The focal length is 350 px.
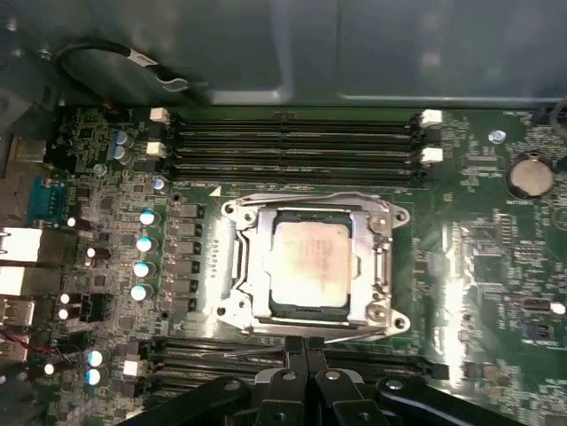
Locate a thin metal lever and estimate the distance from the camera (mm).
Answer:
[258, 352], 184 mm

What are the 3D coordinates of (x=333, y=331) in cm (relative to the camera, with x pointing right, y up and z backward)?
(2.7, -5.9, -18.1)

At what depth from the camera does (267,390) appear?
10.7cm

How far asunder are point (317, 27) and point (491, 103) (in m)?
0.11

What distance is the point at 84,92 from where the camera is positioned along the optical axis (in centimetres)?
19.0

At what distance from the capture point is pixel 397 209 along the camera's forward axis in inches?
7.45

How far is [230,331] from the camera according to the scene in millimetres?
188

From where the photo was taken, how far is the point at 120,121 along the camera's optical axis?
0.706 ft

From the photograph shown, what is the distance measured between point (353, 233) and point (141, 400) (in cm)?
14.0

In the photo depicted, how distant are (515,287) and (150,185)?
20.7 centimetres

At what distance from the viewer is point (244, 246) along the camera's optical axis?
0.19 meters

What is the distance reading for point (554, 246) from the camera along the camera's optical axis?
0.18 m

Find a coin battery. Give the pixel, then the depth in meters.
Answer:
[531, 174], 0.181 meters

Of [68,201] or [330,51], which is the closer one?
[330,51]

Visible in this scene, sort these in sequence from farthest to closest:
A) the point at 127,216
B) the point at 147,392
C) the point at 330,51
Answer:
the point at 127,216 > the point at 147,392 > the point at 330,51

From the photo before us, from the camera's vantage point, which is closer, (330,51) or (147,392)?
(330,51)

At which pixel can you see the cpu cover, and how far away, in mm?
[310, 204], 193 mm

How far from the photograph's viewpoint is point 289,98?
201 millimetres

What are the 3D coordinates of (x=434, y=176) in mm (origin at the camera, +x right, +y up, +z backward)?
(77, 21, -177)

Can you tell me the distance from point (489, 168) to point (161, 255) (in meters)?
0.19
